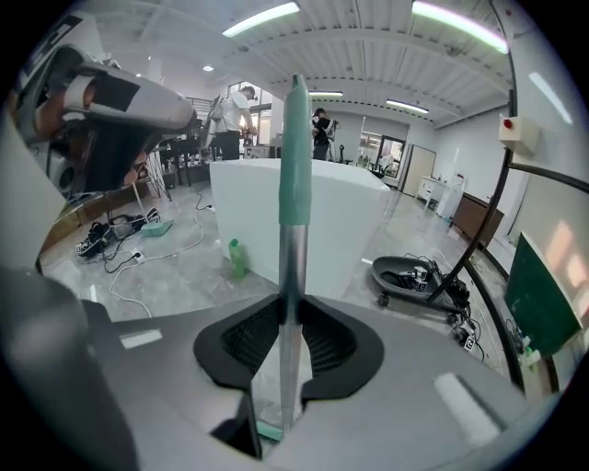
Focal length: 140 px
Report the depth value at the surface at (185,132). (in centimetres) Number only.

218.4

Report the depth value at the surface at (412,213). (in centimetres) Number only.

216.6

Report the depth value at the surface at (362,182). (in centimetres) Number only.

34.4

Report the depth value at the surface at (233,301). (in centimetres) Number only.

56.5

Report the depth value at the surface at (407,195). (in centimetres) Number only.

388.0

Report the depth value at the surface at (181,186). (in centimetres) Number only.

223.1

